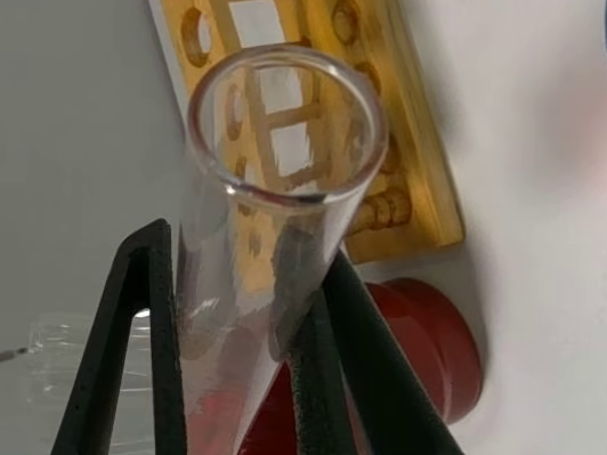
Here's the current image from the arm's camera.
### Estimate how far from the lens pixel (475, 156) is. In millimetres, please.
It's roughly 307 millimetres from the lens.

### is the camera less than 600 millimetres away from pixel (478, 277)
yes

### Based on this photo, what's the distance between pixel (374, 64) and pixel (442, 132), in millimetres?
The distance is about 40 millimetres.

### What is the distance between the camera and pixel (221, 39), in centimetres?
Its depth is about 27.1 centimetres.

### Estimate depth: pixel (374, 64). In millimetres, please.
Looks like 322 millimetres.

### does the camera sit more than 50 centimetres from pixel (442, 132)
no

